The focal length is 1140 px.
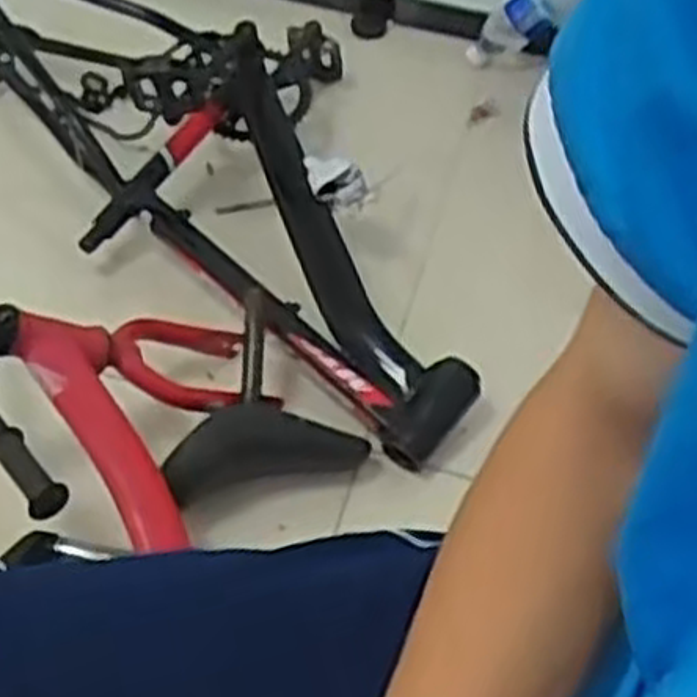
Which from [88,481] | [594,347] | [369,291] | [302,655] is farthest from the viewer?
[369,291]

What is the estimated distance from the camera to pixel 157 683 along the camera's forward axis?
0.56m

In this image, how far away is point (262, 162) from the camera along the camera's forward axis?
58.06 inches

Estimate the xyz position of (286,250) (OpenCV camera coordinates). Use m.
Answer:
(-0.074, -0.117, 1.357)

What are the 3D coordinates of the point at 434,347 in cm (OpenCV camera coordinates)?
(9.9, -0.1, 134.7)

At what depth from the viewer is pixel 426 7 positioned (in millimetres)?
1755

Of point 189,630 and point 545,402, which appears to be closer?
point 545,402

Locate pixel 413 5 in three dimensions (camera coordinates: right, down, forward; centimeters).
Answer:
(9.9, -52.1, 173.1)

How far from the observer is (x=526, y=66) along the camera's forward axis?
1.68 metres

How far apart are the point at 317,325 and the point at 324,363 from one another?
5.6 centimetres

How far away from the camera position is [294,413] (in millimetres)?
1182

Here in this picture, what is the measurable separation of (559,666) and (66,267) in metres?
1.06

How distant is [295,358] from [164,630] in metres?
0.67

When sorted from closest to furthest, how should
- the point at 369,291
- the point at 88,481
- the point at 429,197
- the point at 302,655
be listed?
the point at 302,655 < the point at 88,481 < the point at 369,291 < the point at 429,197

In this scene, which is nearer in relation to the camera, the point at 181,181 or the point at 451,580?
the point at 451,580

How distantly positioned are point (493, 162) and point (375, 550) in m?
1.07

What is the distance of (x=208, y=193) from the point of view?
1453mm

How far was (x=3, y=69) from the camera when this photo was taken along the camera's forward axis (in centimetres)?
154.4

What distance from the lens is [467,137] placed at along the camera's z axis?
1.63 metres

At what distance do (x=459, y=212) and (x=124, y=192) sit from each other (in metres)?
0.45

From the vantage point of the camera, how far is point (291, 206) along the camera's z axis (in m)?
1.43

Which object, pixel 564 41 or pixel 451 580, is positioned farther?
pixel 451 580

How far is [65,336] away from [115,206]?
1.052ft
